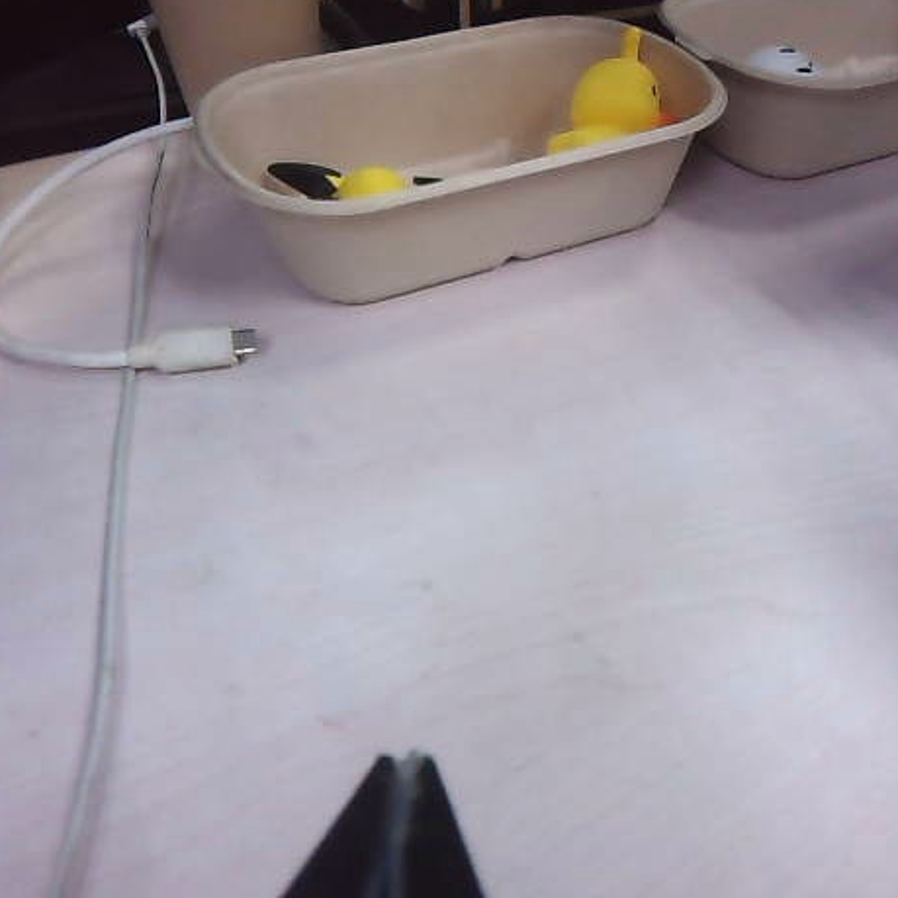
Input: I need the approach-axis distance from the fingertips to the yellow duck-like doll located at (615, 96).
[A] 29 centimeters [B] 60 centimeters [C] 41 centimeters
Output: A
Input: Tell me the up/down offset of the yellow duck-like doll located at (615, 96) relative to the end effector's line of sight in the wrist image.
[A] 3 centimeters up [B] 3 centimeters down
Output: A
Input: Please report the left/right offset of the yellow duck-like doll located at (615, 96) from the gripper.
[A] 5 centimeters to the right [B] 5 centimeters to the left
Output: A
